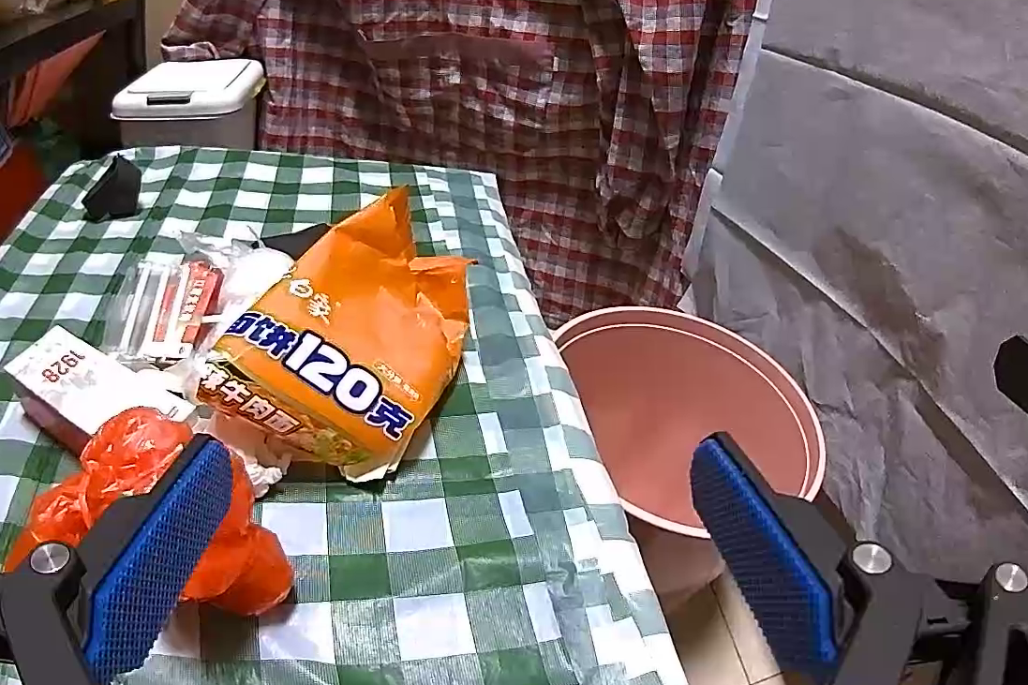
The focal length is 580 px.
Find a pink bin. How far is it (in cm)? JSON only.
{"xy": [689, 424], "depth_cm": 53.4}
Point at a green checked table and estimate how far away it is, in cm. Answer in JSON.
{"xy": [426, 677], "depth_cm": 19.9}
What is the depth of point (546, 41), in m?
0.734
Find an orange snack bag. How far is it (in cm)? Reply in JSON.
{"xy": [351, 358], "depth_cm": 27.9}
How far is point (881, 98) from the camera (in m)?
0.373
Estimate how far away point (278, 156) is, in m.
0.603
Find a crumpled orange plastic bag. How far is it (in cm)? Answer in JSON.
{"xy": [123, 464], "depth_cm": 17.4}
